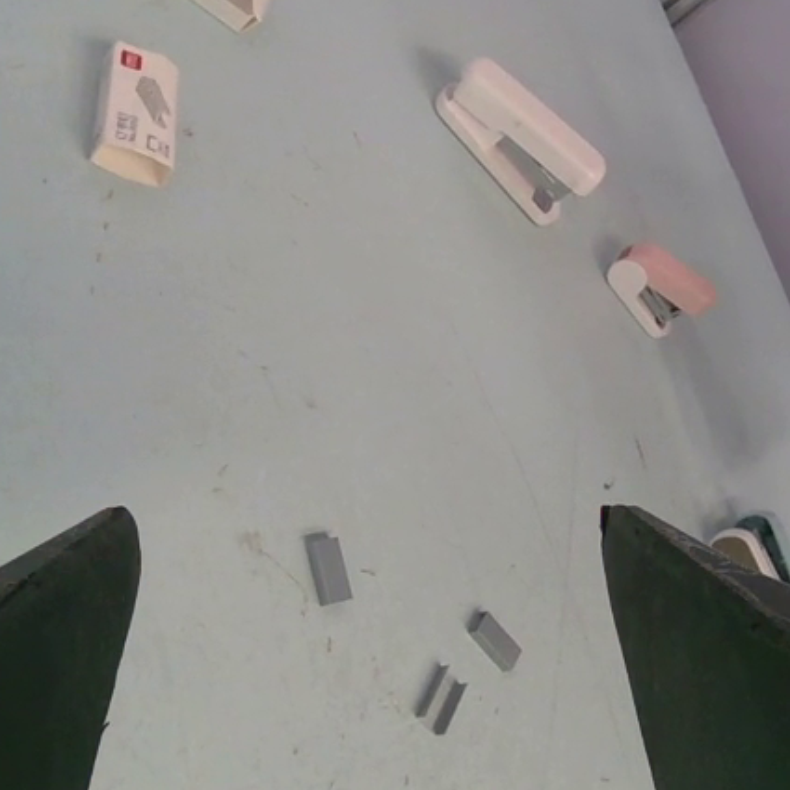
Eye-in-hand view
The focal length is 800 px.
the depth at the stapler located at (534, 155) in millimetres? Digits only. 473
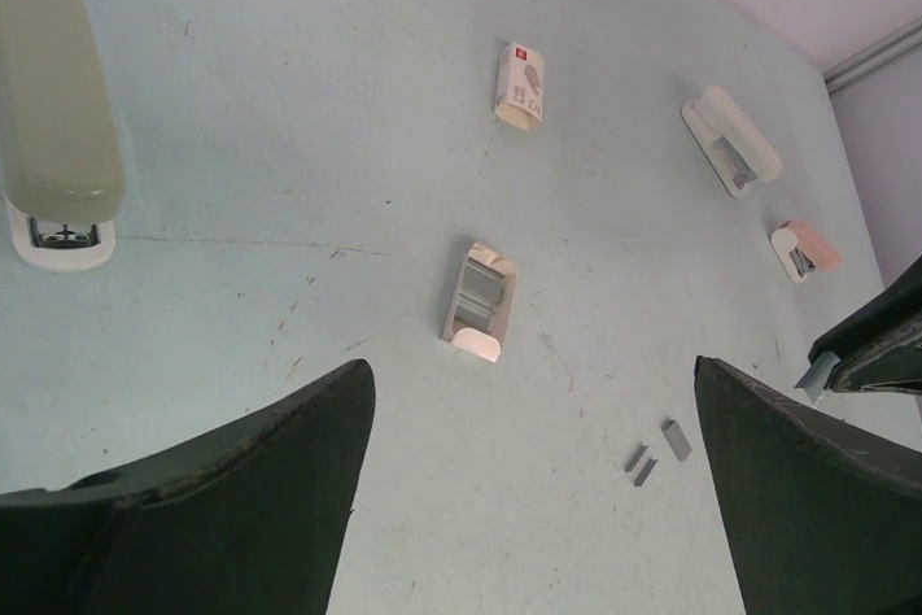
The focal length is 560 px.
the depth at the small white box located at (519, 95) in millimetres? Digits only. 372
